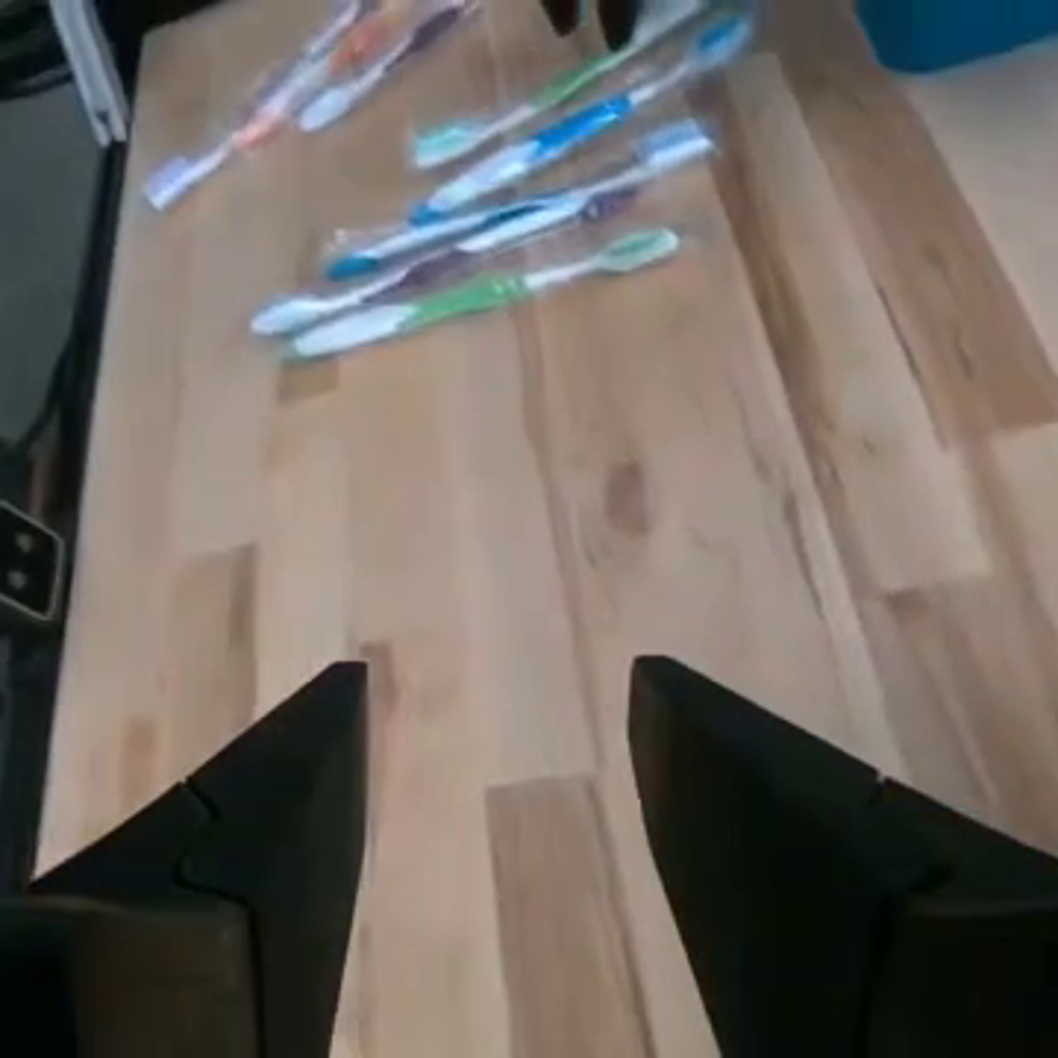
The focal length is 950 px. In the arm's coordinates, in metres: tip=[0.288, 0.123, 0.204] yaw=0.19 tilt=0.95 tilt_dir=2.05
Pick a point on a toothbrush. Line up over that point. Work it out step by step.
Toothbrush: pixel (645, 248)
Spot straight below the gripper: (731, 935)
Gap right in the image ≈ 0.007 m (measured parallel to the ground, though from here the point appears left of the landing spot)
Gap up in the image ≈ 0.276 m
Image right, in the arm's axes = (cos(yaw), sin(yaw)) = (cos(0.19), sin(0.19)) = (0.982, 0.189)
Image up, in the arm's axes = (-sin(yaw), cos(yaw)) = (-0.189, 0.982)
Move = gap right × image right + gap up × image up = 0.007 × (0.982, 0.189) + 0.276 × (-0.189, 0.982) = (-0.045, 0.272) m
New position = tip + move = (0.288, 0.123) + (-0.045, 0.272) = (0.243, 0.395) m
Distance to move = √((-0.045)² + 0.272²) = 0.276 m
Lined up before moving (within 0.02 m)? 0.276 ≥ 0.02, so no
